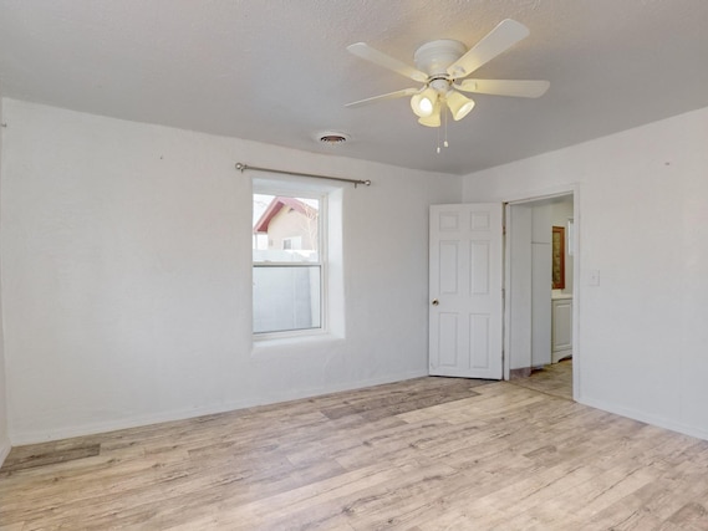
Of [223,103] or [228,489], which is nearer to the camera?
[228,489]

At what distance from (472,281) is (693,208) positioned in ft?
6.49

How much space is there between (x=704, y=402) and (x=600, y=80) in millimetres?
2362

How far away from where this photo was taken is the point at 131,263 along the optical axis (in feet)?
9.78

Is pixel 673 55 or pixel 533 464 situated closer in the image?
pixel 673 55

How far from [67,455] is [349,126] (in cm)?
301

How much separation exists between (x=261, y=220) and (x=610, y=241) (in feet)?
10.2

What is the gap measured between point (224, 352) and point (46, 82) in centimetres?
224

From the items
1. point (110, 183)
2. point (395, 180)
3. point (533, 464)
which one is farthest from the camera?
point (395, 180)

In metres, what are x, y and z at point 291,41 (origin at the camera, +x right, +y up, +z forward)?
(-0.31, 1.10, 1.91)

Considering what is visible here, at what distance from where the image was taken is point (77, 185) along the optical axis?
2.81 metres

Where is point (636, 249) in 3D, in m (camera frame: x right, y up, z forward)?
(2.28, 0.13, 3.17)

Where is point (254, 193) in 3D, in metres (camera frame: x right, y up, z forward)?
(-0.96, 0.69, 3.74)

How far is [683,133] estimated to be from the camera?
2891mm

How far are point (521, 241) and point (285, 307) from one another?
276 centimetres

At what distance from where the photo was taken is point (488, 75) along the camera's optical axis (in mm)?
2227

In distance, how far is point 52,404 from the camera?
274 centimetres

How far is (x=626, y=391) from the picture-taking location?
3.23 meters

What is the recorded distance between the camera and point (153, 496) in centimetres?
211

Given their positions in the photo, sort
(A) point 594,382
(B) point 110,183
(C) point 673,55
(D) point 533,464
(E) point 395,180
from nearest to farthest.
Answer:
1. (C) point 673,55
2. (D) point 533,464
3. (B) point 110,183
4. (A) point 594,382
5. (E) point 395,180

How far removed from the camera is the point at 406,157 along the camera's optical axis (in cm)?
392

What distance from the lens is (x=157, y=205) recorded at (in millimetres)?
3075

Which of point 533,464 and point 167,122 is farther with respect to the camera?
point 167,122
